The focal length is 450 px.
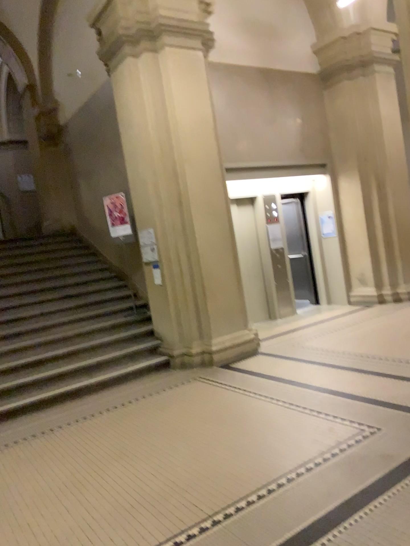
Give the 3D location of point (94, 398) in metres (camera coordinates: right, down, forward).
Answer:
(-1.19, 1.43, 4.89)

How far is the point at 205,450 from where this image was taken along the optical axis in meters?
3.30

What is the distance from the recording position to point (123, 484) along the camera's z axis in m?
3.00

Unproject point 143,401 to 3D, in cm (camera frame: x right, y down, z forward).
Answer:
(-62, 137, 463)

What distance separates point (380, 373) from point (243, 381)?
1.37 meters

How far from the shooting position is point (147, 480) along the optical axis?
300 cm

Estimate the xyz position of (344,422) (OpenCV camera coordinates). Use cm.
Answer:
(106, 118, 343)

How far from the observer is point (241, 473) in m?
2.89

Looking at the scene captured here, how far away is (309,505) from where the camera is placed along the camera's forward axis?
2.45 metres

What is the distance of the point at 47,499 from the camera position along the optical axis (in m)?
2.96

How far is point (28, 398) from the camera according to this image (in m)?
4.77

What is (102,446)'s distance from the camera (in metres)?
3.68

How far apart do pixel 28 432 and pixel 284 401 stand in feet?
7.85

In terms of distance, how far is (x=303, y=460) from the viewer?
2.93m

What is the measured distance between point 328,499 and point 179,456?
3.83 ft
